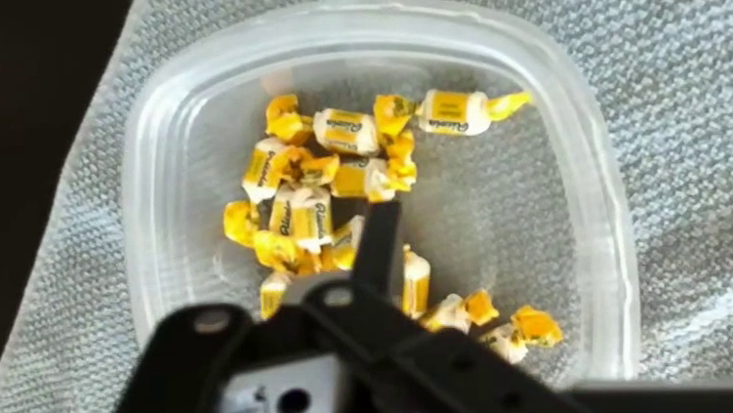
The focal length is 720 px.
In the actual world, the spot at pixel column 644, row 142 is how far from the spot at pixel column 376, row 22?
1: 3.2 centimetres 2: 9.6 centimetres 3: 5.5 centimetres
Answer: 2
Tell me how far into the scene the spot at pixel column 726, row 297 sits, measured from the camera.
1: 7.9 centimetres 2: 13.3 centimetres 3: 22.3 centimetres
Answer: 3
Determine the additional camera distance of the spot at pixel column 254, row 102 over the spot at pixel column 376, row 22.
1: 6.2 centimetres 2: 13.6 centimetres 3: 29.7 centimetres 4: 64.9 centimetres
Answer: 1
Tell me how far it is between the spot at pixel column 66, row 245 and the spot at pixel column 656, row 132.
1: 26.9 centimetres 2: 106.2 centimetres 3: 53.4 centimetres 4: 13.5 centimetres
Answer: 1
Who's farther from the camera here, the spot at pixel column 644, row 142 or the spot at pixel column 261, row 214?
1: the spot at pixel column 261, row 214 2: the spot at pixel column 644, row 142
Answer: 1
